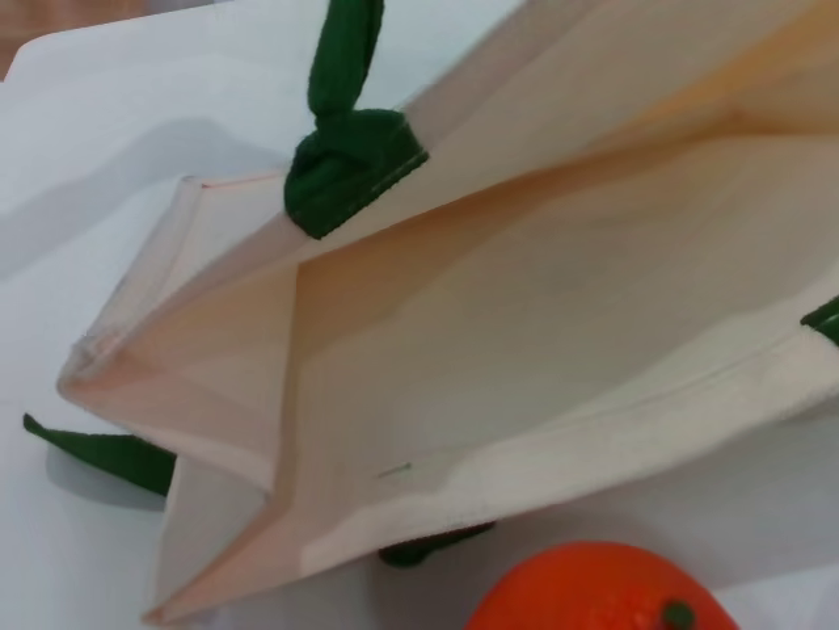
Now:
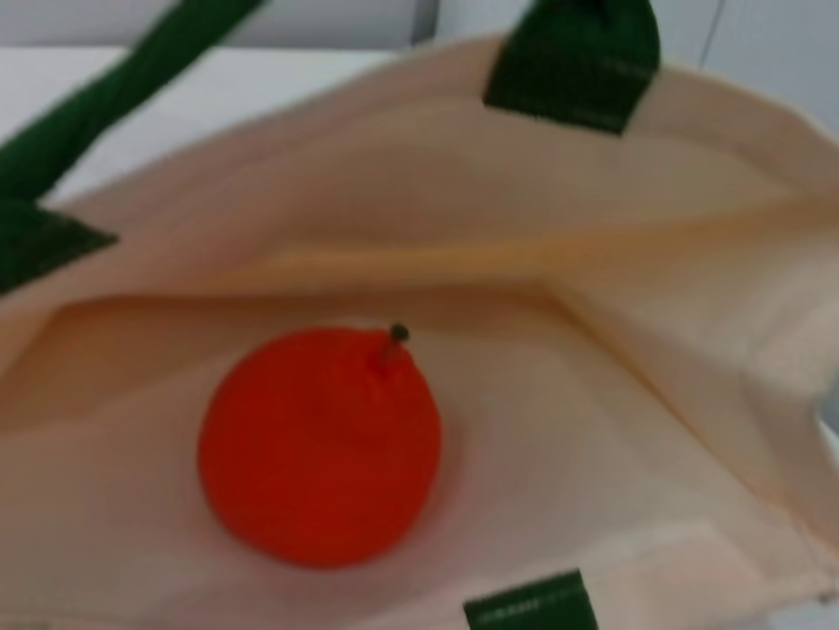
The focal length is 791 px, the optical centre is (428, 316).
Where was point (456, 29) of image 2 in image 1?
out of view
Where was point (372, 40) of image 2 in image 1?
out of view
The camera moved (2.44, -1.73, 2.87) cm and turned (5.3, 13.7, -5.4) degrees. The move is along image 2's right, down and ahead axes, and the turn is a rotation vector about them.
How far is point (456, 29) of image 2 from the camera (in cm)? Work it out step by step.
Same point in image 1: out of view, so can't triangulate
Depth ~ 76.3 cm
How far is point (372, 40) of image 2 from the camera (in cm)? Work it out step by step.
Same point in image 1: out of view, so can't triangulate
Depth ~ 78.1 cm
